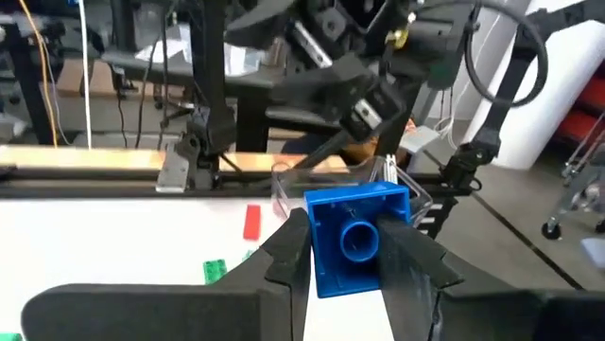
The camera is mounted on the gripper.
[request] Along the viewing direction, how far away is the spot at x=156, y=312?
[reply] About 0.036 meters
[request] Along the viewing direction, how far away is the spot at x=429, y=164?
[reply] About 2.598 meters
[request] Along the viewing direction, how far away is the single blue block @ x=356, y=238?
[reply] About 0.101 meters
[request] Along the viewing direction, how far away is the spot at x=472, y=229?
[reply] About 1.980 meters
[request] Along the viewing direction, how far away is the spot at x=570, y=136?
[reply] About 2.769 meters
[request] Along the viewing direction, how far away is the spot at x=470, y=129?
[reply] About 3.064 meters
